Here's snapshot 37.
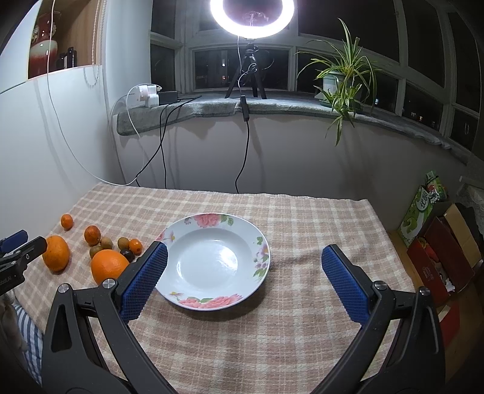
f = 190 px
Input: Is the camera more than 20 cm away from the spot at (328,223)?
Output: Yes
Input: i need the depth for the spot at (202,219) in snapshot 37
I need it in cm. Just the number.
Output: 32.3
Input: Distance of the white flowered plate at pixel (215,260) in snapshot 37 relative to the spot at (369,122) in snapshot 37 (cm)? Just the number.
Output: 53.8
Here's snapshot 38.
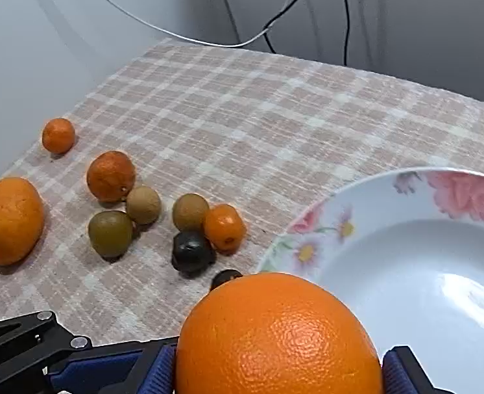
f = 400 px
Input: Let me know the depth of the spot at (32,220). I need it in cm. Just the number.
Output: 29.1
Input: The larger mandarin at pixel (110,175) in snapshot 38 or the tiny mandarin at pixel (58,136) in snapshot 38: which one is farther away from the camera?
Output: tiny mandarin
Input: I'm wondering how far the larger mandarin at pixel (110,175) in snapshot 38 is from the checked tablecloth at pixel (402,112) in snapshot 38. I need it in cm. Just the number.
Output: 22.8
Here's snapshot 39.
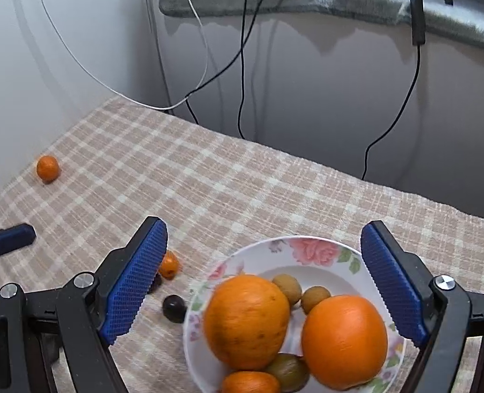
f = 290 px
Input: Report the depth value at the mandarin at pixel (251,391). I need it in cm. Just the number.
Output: 16.2
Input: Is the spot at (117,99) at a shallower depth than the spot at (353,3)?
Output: No
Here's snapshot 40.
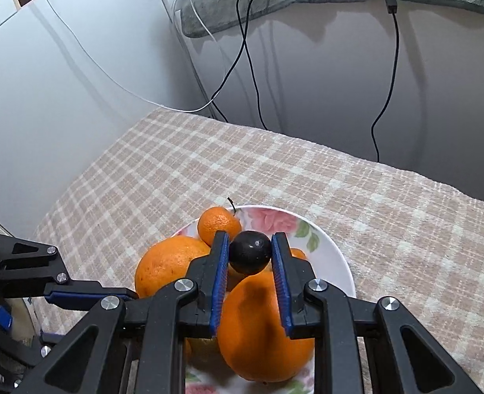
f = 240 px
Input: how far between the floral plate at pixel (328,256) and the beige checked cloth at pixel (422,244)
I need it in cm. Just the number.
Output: 9.7
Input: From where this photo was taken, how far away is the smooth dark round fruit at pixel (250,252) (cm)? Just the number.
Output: 12.0
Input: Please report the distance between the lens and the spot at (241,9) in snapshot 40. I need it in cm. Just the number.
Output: 33.4
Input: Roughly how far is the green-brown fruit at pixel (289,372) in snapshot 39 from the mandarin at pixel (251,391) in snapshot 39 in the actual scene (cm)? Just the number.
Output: 3.9
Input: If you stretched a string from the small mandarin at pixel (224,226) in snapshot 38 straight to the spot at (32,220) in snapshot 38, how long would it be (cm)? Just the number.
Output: 16.8
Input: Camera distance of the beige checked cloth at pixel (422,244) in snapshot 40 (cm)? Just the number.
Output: 17.1
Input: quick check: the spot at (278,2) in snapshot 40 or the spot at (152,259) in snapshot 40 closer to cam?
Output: spot at (152,259) in snapshot 40
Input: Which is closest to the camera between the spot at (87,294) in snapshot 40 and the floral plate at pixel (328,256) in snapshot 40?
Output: spot at (87,294) in snapshot 40
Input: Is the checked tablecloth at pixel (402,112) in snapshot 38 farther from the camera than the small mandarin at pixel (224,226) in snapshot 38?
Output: Yes
